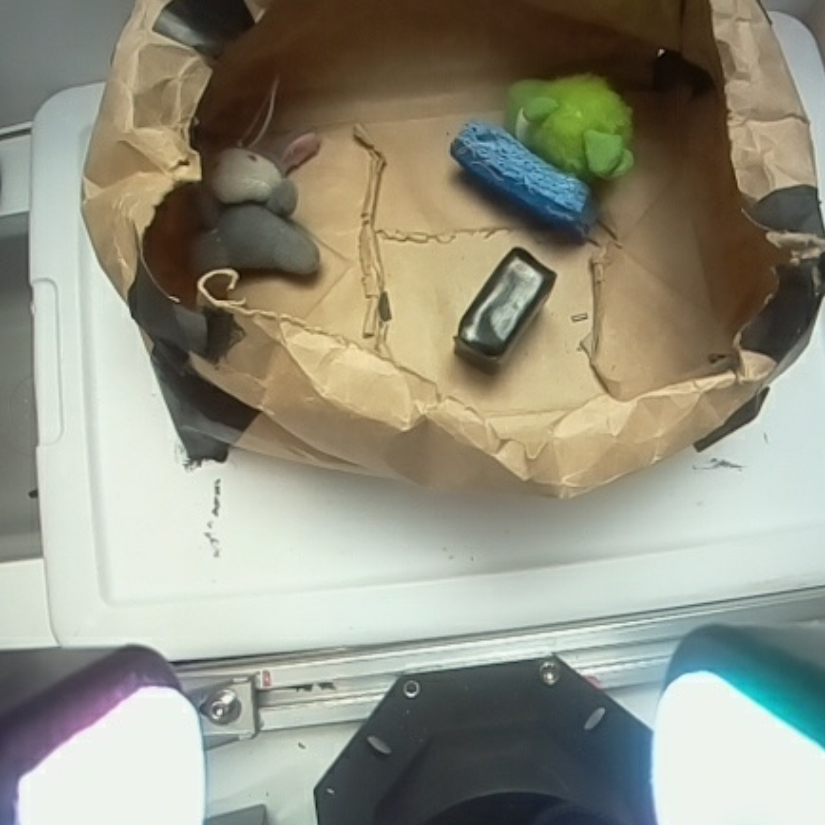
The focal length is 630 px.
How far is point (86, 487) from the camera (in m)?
0.297
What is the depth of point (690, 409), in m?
0.183
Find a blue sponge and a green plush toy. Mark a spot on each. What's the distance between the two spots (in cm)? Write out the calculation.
Blue sponge: at (485, 151), depth ≈ 28.1 cm
Green plush toy: at (569, 120), depth ≈ 25.8 cm
Difference in the image plane ≈ 3.3 cm
Depth difference = 28.1 - 25.8 = 2.3 cm
Distance = sqrt(difference in the image plane^2 + depth difference^2) = sqrt(3.3^2 + 2.3^2) = 4.0 cm
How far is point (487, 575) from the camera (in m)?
0.287
